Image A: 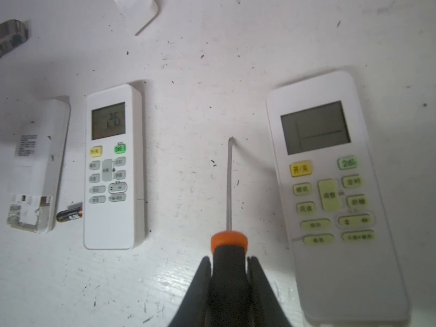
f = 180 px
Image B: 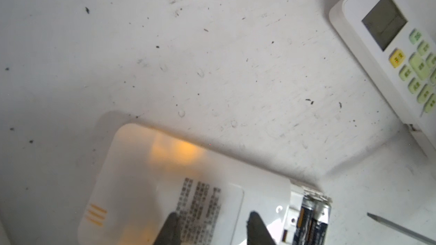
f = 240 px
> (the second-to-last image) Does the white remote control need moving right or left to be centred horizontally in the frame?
left
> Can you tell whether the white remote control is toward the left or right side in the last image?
right
